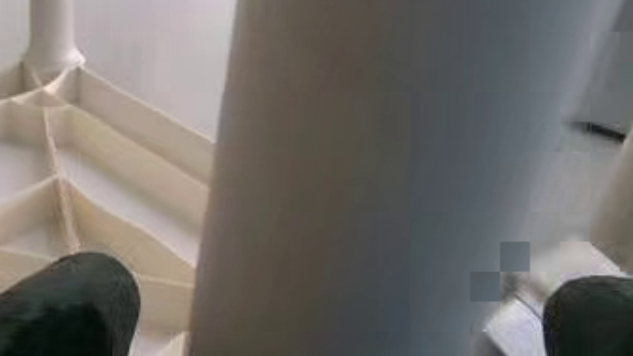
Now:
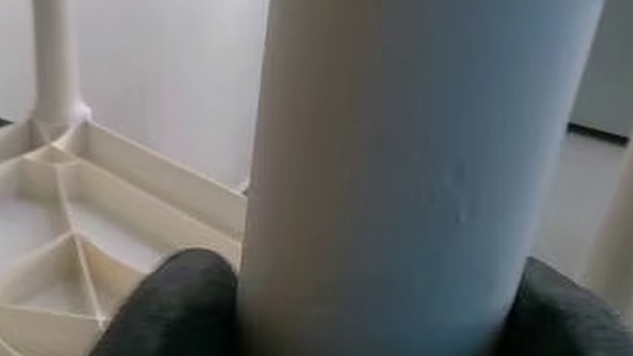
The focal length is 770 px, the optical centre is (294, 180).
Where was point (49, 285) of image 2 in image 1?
[30, 229]
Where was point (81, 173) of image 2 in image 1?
[70, 119]
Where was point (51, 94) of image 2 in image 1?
[44, 39]
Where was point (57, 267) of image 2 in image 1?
[39, 210]
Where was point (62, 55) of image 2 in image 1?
out of view
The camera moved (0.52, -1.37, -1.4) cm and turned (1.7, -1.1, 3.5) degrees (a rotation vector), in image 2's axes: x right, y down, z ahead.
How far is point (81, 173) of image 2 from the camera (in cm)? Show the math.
In image 1: (70, 119)
Lens distortion: small
With the camera's turn undone = (70, 119) rotated by (-1.7, 1.1, -3.5) degrees = (84, 155)
Parallax in y = 155 - 173 = -18 px
Pixels from centre = 155 - 180 = -25 px
Depth = (focal length * move down - pixels from centre * move ahead) / parallax = (770 * (-1.37) - (-25) * (-1.4)) / (-18) = (-1054.9 - 35) / (-18) = -1089.9 / (-18) = 60.6 cm
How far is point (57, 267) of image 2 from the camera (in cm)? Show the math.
In image 1: (39, 210)
Lens distortion: small
With the camera's turn undone = (39, 210) rotated by (-1.7, 1.1, -3.5) degrees = (58, 248)
Parallax in y = 248 - 267 = -19 px
Pixels from centre = 248 - 180 = 68 px
Depth = (focal length * move down - pixels from centre * move ahead) / parallax = (770 * (-1.37) - 68 * (-1.4)) / (-19) = (-1054.9 - (-95.2)) / (-19) = -959.7 / (-19) = 50.5 cm
